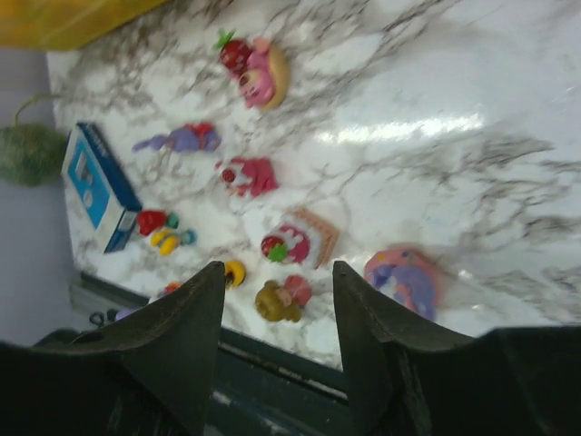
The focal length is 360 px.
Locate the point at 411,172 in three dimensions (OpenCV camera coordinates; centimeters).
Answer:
(9.3, -3.7, 27.8)

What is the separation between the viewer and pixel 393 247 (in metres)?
0.296

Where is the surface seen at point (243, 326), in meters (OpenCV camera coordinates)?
(-0.060, 0.129, 0.432)

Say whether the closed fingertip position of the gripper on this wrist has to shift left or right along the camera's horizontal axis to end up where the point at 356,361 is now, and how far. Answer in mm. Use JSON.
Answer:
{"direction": "right", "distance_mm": 22}

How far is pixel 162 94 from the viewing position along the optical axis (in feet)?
1.530

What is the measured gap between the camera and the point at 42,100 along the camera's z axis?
0.697m

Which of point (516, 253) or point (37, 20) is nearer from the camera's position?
point (516, 253)

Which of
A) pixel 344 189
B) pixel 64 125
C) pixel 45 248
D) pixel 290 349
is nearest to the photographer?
pixel 344 189

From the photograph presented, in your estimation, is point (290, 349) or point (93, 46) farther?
point (93, 46)

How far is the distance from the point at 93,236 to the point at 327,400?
53.6cm

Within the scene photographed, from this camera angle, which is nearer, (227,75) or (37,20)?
(227,75)

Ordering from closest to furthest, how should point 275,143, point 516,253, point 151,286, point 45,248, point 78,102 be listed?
1. point 516,253
2. point 275,143
3. point 151,286
4. point 78,102
5. point 45,248

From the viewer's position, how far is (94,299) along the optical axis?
0.719m

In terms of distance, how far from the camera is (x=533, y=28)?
0.717 feet

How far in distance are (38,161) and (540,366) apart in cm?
75.7

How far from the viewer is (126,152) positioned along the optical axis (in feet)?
1.796

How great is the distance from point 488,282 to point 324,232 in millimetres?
133

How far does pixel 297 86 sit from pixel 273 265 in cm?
18.4

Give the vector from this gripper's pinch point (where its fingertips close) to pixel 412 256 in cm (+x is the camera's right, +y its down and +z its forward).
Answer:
(9.7, 0.8, 12.3)

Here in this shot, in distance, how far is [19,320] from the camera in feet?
2.338

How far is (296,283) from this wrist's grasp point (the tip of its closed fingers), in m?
0.215

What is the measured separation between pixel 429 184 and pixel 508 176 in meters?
0.053

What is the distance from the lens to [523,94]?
0.742 ft

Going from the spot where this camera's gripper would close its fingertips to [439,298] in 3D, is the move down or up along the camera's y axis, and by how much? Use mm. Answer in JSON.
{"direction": "down", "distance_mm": 42}

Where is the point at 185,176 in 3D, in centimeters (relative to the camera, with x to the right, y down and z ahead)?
(-13.9, -5.6, 46.1)

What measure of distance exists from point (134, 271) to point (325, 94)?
442 millimetres

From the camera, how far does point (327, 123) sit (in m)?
0.319
